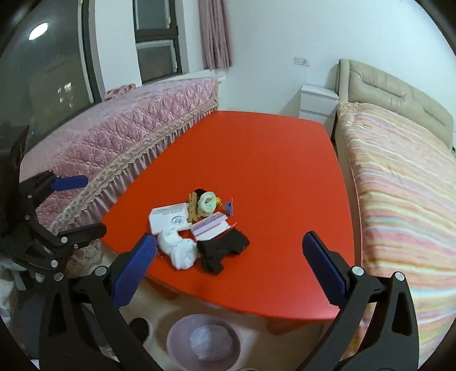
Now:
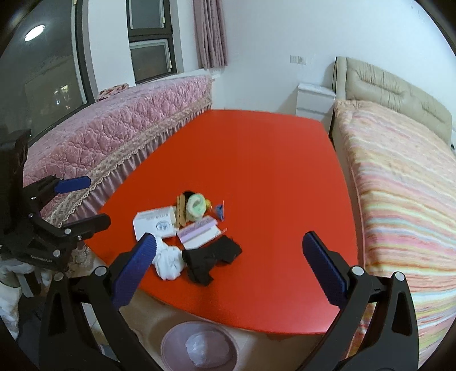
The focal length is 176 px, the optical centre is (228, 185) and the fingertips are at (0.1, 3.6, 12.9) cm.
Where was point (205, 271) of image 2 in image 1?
[217, 261]
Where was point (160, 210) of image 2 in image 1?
[175, 206]
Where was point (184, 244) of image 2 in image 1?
[197, 237]
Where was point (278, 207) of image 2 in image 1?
[282, 204]
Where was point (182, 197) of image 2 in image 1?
[194, 194]
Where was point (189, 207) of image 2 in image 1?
[202, 203]
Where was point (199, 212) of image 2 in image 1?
[210, 208]
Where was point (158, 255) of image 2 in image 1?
[174, 246]
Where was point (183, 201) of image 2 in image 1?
[195, 198]
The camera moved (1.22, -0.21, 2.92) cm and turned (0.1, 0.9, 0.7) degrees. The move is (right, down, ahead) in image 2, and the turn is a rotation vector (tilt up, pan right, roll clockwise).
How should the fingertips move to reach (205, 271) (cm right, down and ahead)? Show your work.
Same point in image 1: (217, 261)
Lens distortion: too large to triangulate
Depth by eye ≈ 20.4 cm
Right of the camera ≈ -2.9 cm
Down from the camera ≈ 10.9 cm
Offset = (right, down, depth) − fingertips = (-2.9, 10.9, 20.4) − (0.1, 3.6, 12.9) = (-3.0, 7.3, 7.5) cm
Would the fingertips close on that exact spot? no
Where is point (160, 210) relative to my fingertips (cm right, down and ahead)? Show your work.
Same point in image 1: (175, 206)
Lens distortion: too large to triangulate
Depth by eye ≈ 26.7 cm
Right of the camera ≈ -10.8 cm
Down from the camera ≈ 3.9 cm
Offset = (right, down, depth) − fingertips = (-10.8, 3.9, 26.7) − (0.1, 3.6, 12.9) = (-10.9, 0.3, 13.8) cm
Would the fingertips close on that exact spot? no
